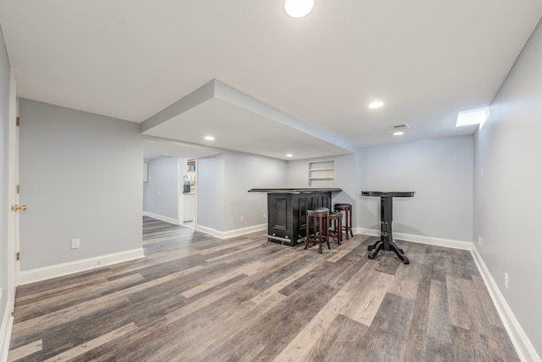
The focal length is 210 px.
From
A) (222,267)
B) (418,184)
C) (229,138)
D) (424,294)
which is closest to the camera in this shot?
(424,294)

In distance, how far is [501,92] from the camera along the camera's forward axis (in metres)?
2.09

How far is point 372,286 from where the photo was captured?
248cm

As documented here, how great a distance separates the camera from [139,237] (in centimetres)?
338

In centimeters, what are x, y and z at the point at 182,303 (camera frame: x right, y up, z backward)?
(-91, -125, -210)

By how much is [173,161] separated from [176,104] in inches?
167

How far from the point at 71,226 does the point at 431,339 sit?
4165mm

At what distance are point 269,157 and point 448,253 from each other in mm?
4413

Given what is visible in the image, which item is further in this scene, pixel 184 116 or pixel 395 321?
pixel 184 116

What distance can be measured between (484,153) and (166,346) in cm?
418

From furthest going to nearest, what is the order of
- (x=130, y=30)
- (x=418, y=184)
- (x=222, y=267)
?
1. (x=418, y=184)
2. (x=222, y=267)
3. (x=130, y=30)

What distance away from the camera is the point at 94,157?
2.97m

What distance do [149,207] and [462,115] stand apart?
8675 millimetres

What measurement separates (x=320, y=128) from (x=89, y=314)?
12.4ft

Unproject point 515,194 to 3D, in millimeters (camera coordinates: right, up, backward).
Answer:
(1965, -111, -1680)

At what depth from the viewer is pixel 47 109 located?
2634mm

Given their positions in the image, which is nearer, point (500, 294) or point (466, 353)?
point (466, 353)

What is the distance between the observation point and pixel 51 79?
2.04m

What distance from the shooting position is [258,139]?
151 inches

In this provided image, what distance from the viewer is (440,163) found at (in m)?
4.21

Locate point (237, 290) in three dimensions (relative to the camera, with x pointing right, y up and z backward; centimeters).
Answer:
(-39, -125, -235)

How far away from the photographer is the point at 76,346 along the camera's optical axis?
1524 millimetres

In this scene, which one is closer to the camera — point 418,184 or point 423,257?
point 423,257
